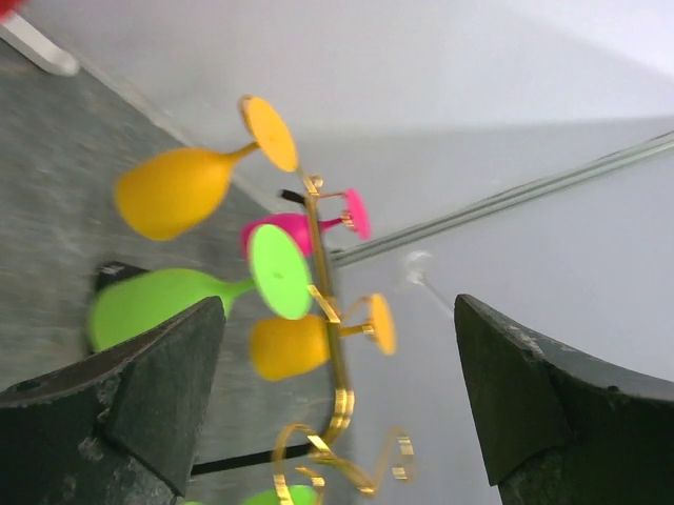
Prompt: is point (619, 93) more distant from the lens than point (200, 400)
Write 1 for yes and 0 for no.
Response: 1

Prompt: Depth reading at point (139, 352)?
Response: About 0.093 metres.

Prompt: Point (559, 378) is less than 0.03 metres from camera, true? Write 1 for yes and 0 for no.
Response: 0

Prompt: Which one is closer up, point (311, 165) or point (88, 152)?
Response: Point (88, 152), it seems.

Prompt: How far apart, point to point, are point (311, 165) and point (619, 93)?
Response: Just about 0.570 metres.

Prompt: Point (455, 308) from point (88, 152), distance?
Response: I'd say 0.559 metres.

